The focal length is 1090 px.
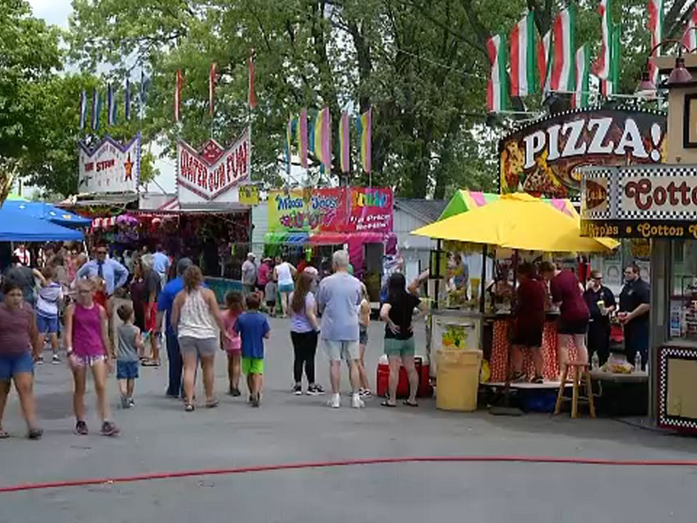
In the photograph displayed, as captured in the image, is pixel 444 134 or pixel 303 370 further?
pixel 444 134

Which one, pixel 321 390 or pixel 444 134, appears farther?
pixel 444 134

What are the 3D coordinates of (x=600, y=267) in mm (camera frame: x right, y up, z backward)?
(6088, -149, -26179)

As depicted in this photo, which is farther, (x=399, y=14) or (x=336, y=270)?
(x=399, y=14)

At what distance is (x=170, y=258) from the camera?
103 ft

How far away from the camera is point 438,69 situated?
38439 millimetres

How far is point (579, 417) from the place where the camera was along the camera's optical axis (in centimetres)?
1233

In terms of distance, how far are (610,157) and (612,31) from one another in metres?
8.76

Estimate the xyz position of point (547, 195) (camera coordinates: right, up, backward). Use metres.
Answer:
(2.85, 0.95, -15.56)

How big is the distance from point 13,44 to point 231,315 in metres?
29.8

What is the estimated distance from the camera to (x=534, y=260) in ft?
54.0

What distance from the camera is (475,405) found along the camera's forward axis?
41.9 feet

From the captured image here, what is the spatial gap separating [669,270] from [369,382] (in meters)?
5.04

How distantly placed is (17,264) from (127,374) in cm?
605

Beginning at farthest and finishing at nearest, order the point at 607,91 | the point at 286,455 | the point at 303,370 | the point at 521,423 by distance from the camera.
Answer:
the point at 607,91 > the point at 303,370 > the point at 521,423 > the point at 286,455

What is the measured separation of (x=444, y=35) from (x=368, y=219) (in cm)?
1326

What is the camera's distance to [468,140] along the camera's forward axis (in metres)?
40.1

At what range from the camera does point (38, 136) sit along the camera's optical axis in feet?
135

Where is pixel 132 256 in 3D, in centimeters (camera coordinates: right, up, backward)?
(-684, 17, -3491)

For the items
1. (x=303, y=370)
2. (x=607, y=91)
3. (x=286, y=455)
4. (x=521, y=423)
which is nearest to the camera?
(x=286, y=455)

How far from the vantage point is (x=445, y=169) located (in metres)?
39.2

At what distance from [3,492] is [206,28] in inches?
1321

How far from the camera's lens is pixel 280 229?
2921 centimetres
